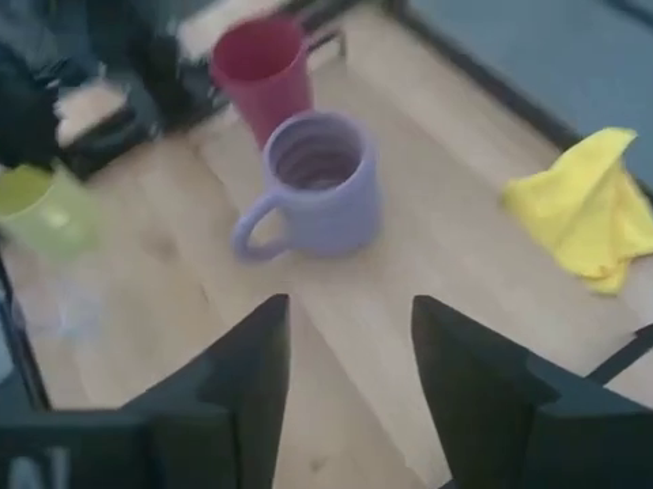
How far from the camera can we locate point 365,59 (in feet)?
2.36

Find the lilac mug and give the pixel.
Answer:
[320, 184]

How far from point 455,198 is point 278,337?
1.186 feet

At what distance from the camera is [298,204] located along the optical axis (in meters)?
0.31

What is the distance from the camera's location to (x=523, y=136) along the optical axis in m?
0.60

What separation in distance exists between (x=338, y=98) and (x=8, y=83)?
318mm

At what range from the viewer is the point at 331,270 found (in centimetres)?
40.8

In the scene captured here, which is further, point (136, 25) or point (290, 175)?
point (136, 25)

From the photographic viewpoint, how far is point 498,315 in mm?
365

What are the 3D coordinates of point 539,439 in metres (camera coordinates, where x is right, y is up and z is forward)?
(0.029, -0.026, 0.060)

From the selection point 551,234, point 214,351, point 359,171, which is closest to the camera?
point 214,351

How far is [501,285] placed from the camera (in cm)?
37.4

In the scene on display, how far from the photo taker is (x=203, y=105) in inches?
27.64

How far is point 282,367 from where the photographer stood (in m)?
0.09

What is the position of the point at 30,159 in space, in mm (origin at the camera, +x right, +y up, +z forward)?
(-288, 83, 424)

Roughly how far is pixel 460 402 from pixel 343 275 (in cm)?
32.2

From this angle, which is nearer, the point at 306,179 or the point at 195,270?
the point at 306,179

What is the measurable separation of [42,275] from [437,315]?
0.71m
